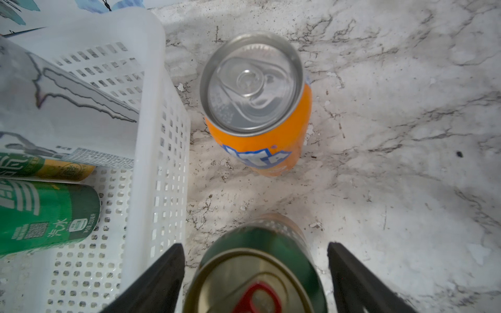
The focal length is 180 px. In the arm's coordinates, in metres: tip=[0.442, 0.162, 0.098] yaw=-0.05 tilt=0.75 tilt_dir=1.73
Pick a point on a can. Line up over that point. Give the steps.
Can: pixel (256, 98)
Spot straight below the gripper: (252, 255)
Gap right in the image ~ 0.006 m
Gap up in the image ~ 0.072 m
Image right, in the arm's axes = (cos(yaw), sin(yaw)) = (cos(-0.05), sin(-0.05)) = (0.999, -0.050)
Image up, in the arm's axes = (-sin(yaw), cos(yaw)) = (0.050, 0.999)
Move = gap right * image right + gap up * image up = 0.006 * (0.999, -0.050) + 0.072 * (0.050, 0.999) = (0.010, 0.072) m
Target = tip + move = (0.442, 0.162) + (0.010, 0.072) = (0.452, 0.234) m
Length of the move = sqrt(0.010**2 + 0.072**2) = 0.073 m
Lined up before the move (within 0.02 m)? 0.073 >= 0.02, so no
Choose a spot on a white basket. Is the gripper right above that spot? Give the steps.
White basket: pixel (110, 48)
Spot straight below the gripper: (252, 255)
Gap right in the image ~ -0.127 m
Gap up in the image ~ 0.148 m
Image right, in the arm's axes = (cos(yaw), sin(yaw)) = (cos(-0.05), sin(-0.05)) = (0.999, -0.050)
Image up, in the arm's axes = (-sin(yaw), cos(yaw)) = (0.050, 0.999)
Move = gap right * image right + gap up * image up = -0.127 * (0.999, -0.050) + 0.148 * (0.050, 0.999) = (-0.119, 0.154) m
Target = tip + move = (0.442, 0.162) + (-0.119, 0.154) = (0.323, 0.316) m
Length of the move = sqrt((-0.119)**2 + 0.154**2) = 0.195 m
Lined up (within 0.02 m)? 0.195 >= 0.02, so no
